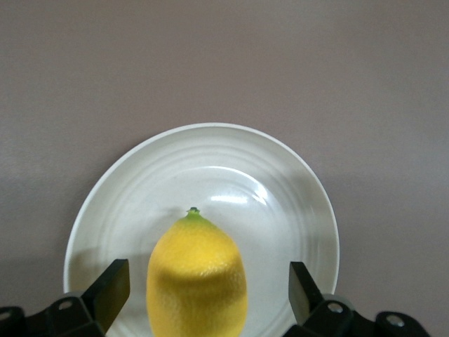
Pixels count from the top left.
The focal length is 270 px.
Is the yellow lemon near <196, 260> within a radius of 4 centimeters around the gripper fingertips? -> yes
